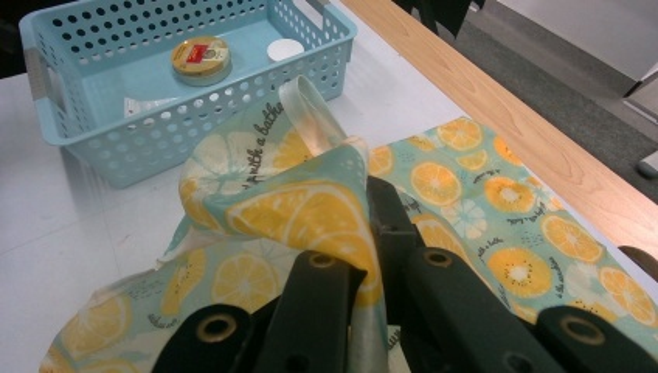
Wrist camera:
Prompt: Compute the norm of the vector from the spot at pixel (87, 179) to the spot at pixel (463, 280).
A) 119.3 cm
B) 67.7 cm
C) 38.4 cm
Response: C

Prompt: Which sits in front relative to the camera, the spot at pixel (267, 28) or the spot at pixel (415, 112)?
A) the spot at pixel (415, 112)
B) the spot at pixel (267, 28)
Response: A

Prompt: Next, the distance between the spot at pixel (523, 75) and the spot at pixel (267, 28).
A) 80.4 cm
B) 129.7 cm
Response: B

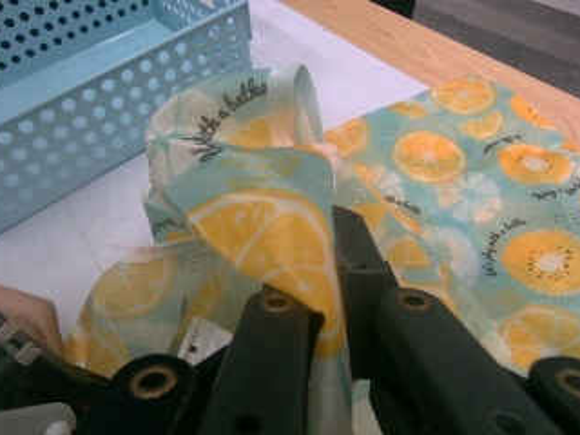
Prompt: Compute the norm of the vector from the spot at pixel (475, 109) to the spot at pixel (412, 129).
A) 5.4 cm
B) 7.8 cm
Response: A

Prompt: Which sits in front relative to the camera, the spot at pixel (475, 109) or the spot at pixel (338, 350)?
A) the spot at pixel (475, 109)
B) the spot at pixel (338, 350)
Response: B

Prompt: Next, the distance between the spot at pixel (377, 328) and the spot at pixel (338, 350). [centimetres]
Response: 0.8 cm

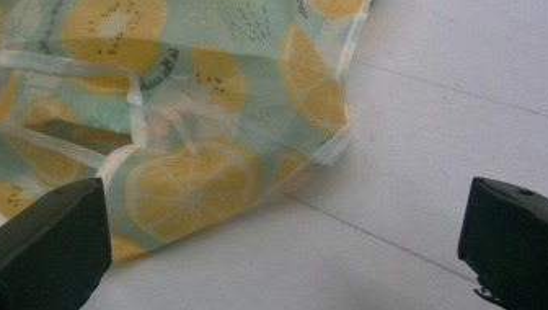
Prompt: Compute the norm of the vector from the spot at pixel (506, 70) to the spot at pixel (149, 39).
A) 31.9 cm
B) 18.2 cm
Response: B

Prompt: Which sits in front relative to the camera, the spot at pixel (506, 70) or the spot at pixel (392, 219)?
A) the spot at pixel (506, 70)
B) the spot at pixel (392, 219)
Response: B

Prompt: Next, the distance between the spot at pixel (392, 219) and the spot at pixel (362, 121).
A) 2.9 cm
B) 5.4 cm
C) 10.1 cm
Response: B

